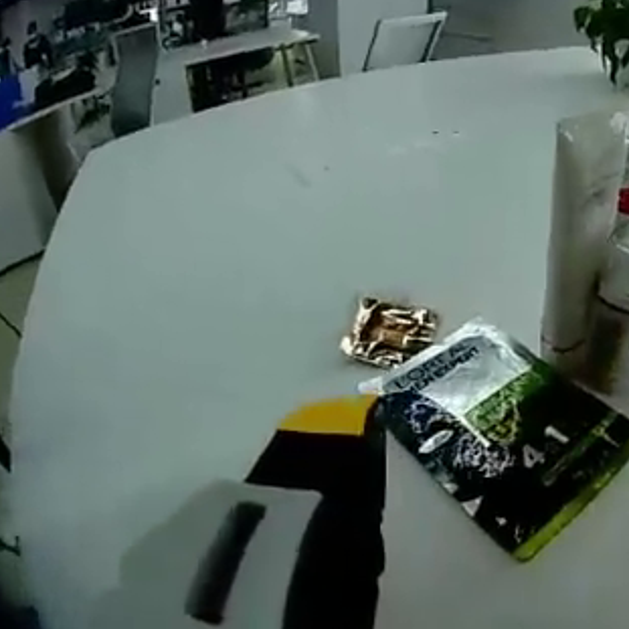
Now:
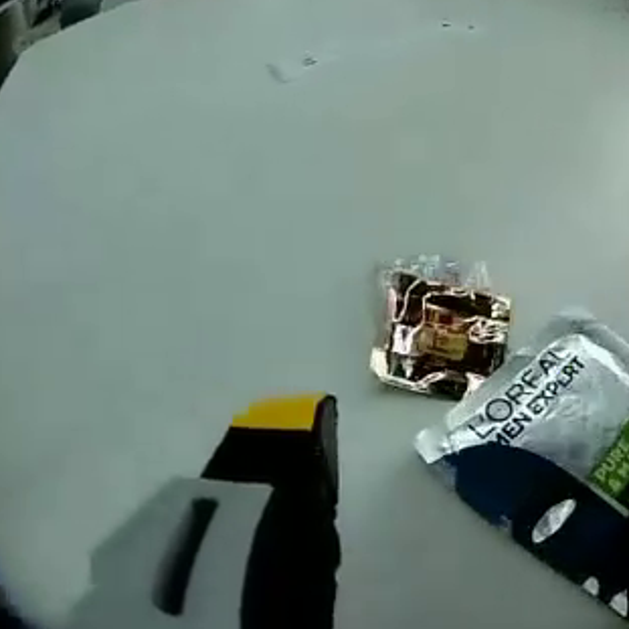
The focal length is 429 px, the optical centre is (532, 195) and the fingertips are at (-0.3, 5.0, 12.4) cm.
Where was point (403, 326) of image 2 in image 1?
[366, 327]
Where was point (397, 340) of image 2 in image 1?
[361, 335]
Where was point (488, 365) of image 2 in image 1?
[419, 351]
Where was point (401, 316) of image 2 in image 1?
[365, 322]
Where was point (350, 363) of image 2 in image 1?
[332, 347]
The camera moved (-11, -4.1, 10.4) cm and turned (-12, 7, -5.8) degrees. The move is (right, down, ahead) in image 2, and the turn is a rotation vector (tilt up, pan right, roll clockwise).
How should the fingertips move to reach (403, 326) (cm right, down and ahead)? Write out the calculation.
Same point in image 1: (366, 327)
Lens distortion: large, but it has little effect on this depth
Corrected for the turn = (366, 327) rotated by (12, -7, 5.8) degrees = (302, 218)
Shift in y = 218 − 326 = -108 px
Pixels from centre = 218 − 195 = 23 px
Depth = (focal length × move down − pixels from centre × move ahead) ÷ shift = (429 × (-4.1) − 23 × 10.4) ÷ (-108) = (-1758.9 − 239.2) ÷ (-108) = -1998.1 ÷ (-108) = 18.5 cm
Right of the camera ≈ -6.0 cm
Down from the camera ≈ 6.1 cm
Offset = (right, down, depth) − fingertips = (-6.0, 6.1, 18.5) − (-0.3, 5.0, 12.4) = (-5.7, 1.1, 6.1) cm
Would closing now pinch that exact spot? no
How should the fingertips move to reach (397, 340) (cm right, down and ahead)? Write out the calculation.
Same point in image 1: (361, 335)
Lens distortion: large, but it has little effect on this depth
Corrected for the turn = (361, 335) rotated by (12, -7, 5.8) degrees = (296, 225)
Shift in y = 225 − 340 = -115 px
Pixels from centre = 225 − 195 = 30 px
Depth = (focal length × move down − pixels from centre × move ahead) ÷ shift = (429 × (-4.1) − 30 × 10.4) ÷ (-115) = (-1758.9 − 312) ÷ (-115) = -2070.9 ÷ (-115) = 18.0 cm
Right of the camera ≈ -6.1 cm
Down from the camera ≈ 6.6 cm
Offset = (right, down, depth) − fingertips = (-6.1, 6.6, 18.0) − (-0.3, 5.0, 12.4) = (-5.8, 1.6, 5.6) cm
Would closing now pinch that exact spot? no
